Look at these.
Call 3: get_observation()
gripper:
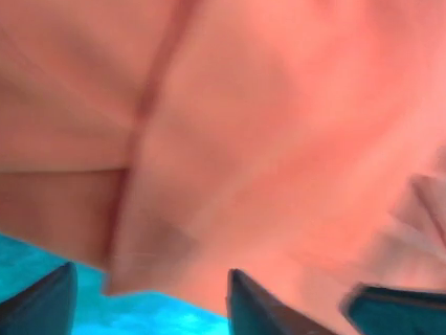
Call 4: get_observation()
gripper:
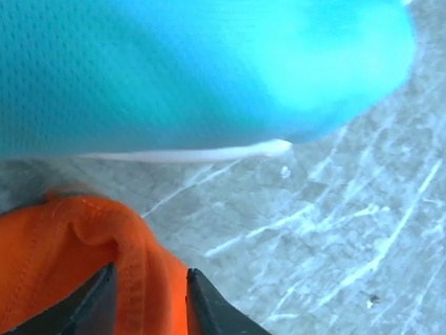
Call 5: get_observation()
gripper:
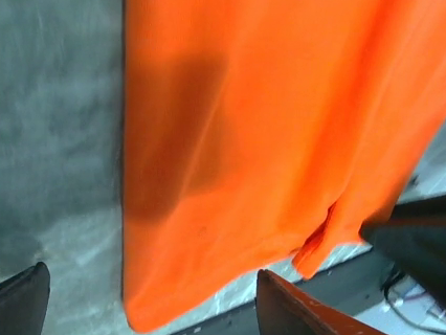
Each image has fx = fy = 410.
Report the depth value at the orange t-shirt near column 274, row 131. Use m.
About 0.171 m.

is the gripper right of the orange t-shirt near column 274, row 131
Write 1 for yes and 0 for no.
0

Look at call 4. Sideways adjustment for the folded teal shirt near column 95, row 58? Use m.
0.006 m left.

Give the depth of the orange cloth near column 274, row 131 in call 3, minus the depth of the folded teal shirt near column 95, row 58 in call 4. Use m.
0.118 m.

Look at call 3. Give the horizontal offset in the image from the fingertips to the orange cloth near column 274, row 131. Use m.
0.054 m right.

